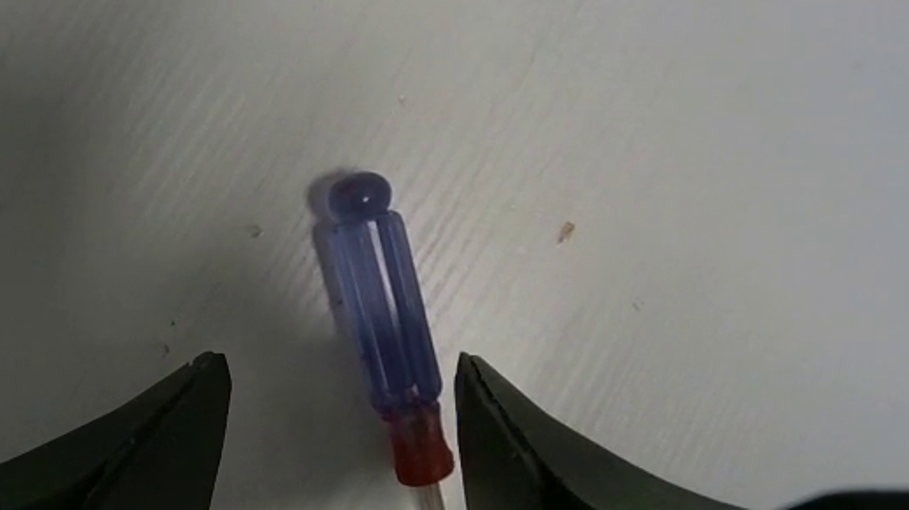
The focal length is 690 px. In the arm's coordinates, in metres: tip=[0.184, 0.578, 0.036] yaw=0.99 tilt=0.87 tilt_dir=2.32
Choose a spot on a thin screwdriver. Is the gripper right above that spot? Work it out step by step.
Thin screwdriver: pixel (375, 268)
Where the gripper would land: (325, 361)
Error right in the picture ≈ 0.009 m
Error up in the picture ≈ 0.023 m
Picture right, in the arm's axes = (cos(yaw), sin(yaw)) = (cos(0.99), sin(0.99)) = (0.549, 0.836)
Picture up, in the arm's axes = (-sin(yaw), cos(yaw)) = (-0.836, 0.549)
Move = error right * picture right + error up * picture up = 0.009 * (0.549, 0.836) + 0.023 * (-0.836, 0.549) = (-0.014, 0.020) m
Goal = tip + move = (0.184, 0.578) + (-0.014, 0.020) = (0.170, 0.598) m
Length of the move = sqrt((-0.014)^2 + 0.020^2) = 0.024 m
Lined up (within 0.02 m)? 0.024 >= 0.02, so no
